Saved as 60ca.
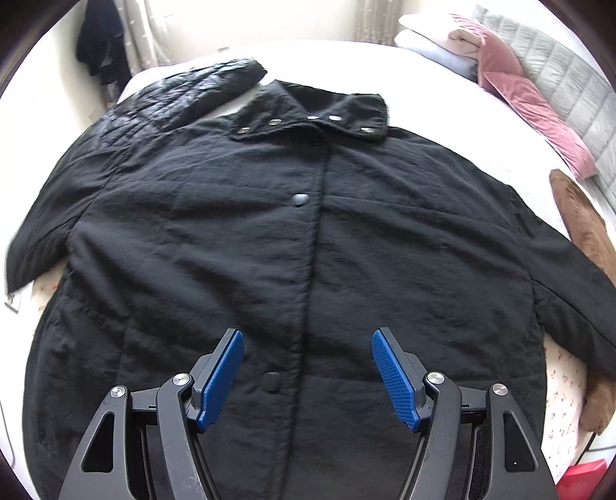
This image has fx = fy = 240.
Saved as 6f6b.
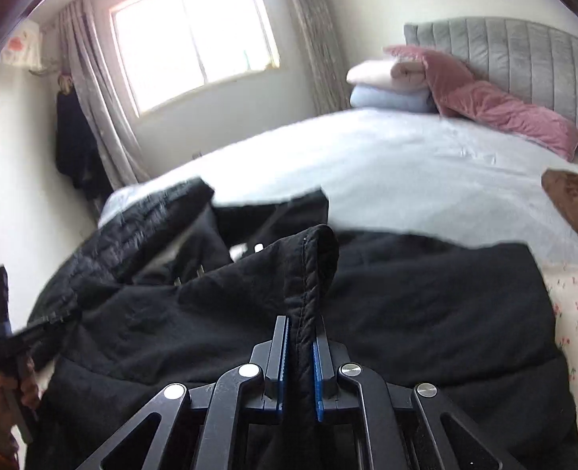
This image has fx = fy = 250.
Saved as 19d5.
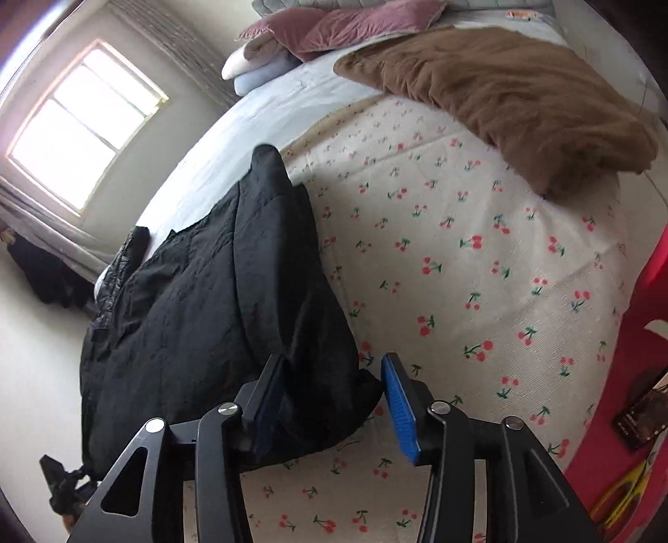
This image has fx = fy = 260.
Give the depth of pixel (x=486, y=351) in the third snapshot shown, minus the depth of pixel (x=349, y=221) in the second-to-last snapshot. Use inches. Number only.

-9.4

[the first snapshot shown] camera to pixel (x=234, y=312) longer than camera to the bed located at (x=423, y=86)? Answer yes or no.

no

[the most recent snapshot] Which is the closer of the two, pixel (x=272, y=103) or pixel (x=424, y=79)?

pixel (x=424, y=79)

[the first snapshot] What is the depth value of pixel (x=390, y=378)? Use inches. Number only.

3.5

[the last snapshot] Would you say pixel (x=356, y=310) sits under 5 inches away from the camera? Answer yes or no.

no

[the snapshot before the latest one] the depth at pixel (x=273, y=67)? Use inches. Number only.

73.8

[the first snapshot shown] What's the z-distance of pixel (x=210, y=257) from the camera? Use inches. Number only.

7.7

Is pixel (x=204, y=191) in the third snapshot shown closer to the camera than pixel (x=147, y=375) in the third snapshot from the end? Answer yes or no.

no

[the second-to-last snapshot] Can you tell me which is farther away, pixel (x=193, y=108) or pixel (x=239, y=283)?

pixel (x=193, y=108)

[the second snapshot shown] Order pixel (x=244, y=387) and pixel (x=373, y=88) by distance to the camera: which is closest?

pixel (x=244, y=387)

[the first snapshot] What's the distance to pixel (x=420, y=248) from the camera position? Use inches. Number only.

8.2

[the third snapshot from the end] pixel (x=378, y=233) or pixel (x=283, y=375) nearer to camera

pixel (x=283, y=375)

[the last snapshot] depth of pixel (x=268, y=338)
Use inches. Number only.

5.5

